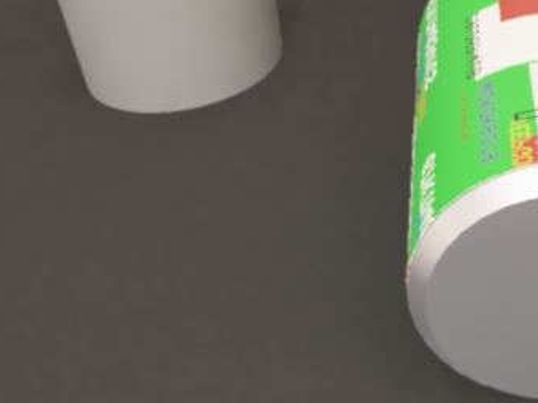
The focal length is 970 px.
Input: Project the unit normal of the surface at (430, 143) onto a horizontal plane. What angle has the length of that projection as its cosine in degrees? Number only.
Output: 34
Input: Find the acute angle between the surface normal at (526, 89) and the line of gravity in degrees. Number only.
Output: 11
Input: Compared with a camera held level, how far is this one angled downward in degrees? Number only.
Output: 35
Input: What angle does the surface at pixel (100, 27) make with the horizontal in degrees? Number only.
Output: 88
